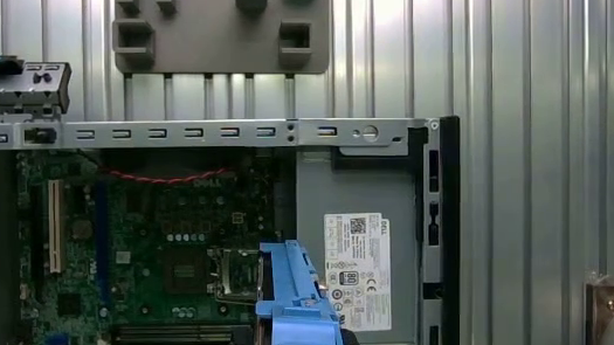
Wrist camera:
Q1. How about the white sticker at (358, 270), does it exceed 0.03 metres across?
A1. Yes.

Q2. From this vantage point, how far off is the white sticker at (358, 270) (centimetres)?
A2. 29.9 centimetres.

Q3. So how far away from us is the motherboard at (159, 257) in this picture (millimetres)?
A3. 437 millimetres.

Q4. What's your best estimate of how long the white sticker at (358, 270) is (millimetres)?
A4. 77 millimetres.

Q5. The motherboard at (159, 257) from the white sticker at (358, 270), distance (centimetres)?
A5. 21.1 centimetres.

